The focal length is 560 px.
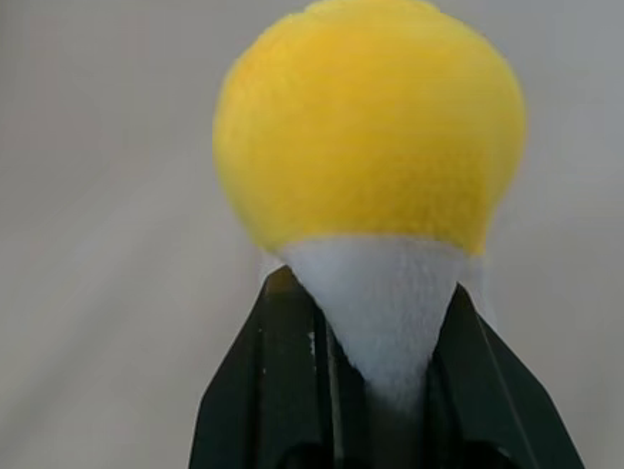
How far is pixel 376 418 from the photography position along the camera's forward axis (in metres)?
0.064

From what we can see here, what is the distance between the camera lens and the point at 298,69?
0.275ft

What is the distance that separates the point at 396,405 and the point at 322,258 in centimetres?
1.9

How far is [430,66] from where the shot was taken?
0.083m

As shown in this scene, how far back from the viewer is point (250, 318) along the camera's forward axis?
0.070m

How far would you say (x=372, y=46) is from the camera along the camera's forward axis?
8.4cm

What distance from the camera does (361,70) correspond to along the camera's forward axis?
7.8 cm

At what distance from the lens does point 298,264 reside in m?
0.070

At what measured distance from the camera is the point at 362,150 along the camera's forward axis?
0.068m

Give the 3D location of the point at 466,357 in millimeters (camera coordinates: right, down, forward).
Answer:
(17, 14, 65)

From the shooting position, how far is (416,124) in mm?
68

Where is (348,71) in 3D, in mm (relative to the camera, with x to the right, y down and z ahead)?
(5, -23, 79)

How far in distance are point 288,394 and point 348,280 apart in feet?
0.048

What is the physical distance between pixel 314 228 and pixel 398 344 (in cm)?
1.7

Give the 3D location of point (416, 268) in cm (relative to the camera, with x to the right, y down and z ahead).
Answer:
(1.2, 0.4, 6.7)

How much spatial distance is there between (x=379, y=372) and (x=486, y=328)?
1.5 cm
